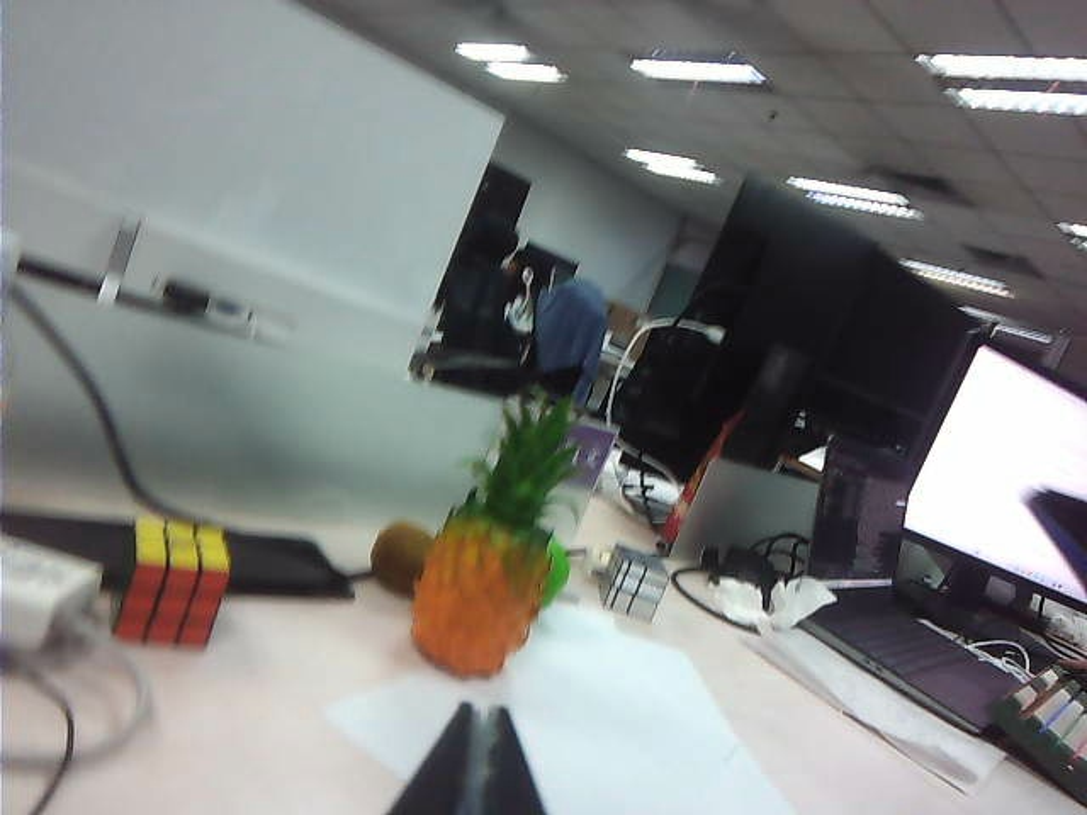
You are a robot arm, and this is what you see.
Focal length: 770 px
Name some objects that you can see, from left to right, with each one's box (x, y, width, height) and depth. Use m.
- white power strip: [0, 537, 102, 113], 0.430 m
- Rubik's cube: [114, 516, 115, 129], 0.487 m
- white paper sheet: [326, 606, 465, 209], 0.622 m
- brown kiwi fruit: [370, 521, 65, 75], 0.687 m
- pineapple: [413, 397, 161, 279], 0.580 m
- computer monitor: [521, 241, 58, 53], 5.154 m
- blue jacket: [535, 278, 71, 126], 3.640 m
- computer monitor: [615, 177, 358, 300], 1.322 m
- crumpled white tissue: [715, 577, 121, 53], 1.000 m
- white paper sheet: [747, 630, 258, 163], 0.806 m
- black laptop: [800, 440, 219, 294], 1.161 m
- computer monitor: [905, 346, 182, 264], 1.384 m

